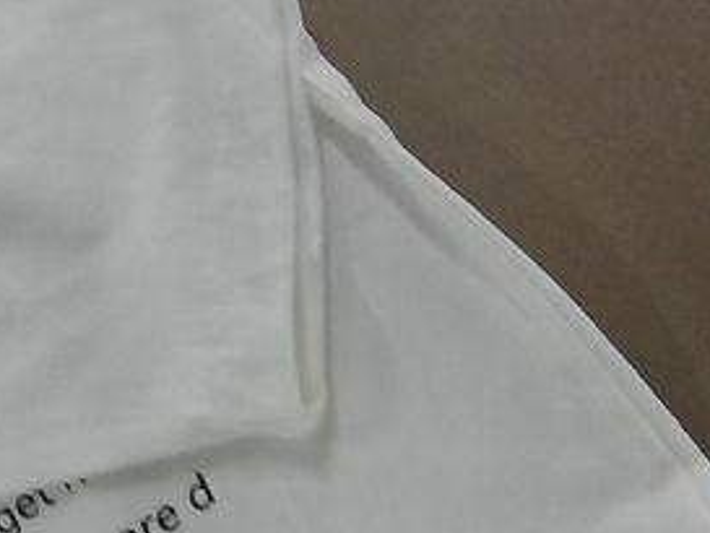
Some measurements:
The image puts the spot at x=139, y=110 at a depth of 325 mm.
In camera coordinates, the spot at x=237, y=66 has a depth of 322 mm.
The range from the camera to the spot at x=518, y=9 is 312 mm.
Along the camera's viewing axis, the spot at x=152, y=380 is 312 mm out.
